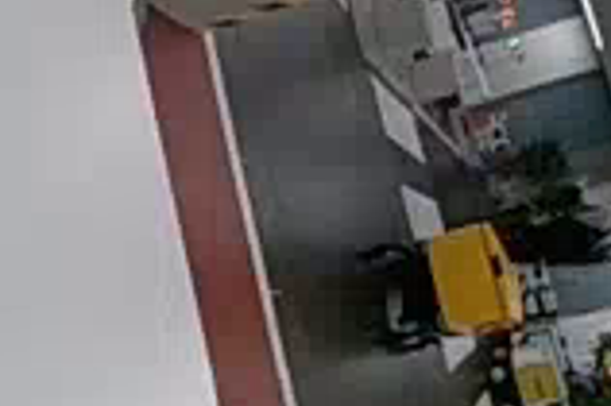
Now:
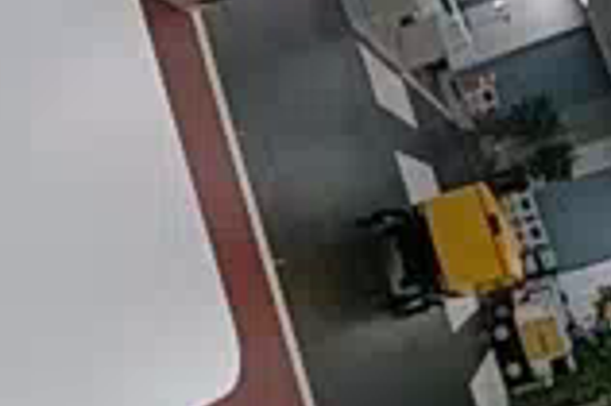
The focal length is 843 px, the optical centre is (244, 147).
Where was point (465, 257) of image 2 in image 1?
[465, 297]
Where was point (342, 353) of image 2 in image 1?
[335, 386]
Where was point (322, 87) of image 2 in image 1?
[332, 116]
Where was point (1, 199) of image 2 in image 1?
out of view
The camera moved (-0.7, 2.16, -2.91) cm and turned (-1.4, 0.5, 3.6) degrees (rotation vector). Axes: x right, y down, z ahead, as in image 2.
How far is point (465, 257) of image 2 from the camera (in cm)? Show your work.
In image 1: (465, 297)
Lens distortion: small
Without the rotation = (465, 297) rotated by (1.4, -0.5, -3.6) degrees = (465, 262)
Shift in y = 262 − 257 = 5 px, too small to triangulate
Depth by eye ≈ 466.9 cm
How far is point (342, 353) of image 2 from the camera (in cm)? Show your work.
In image 1: (335, 386)
Lens distortion: small
Without the rotation = (335, 386) rotated by (1.4, -0.5, -3.6) degrees = (341, 358)
Shift in y = 358 − 353 = 5 px, too small to triangulate
Depth by eye ≈ 363.6 cm
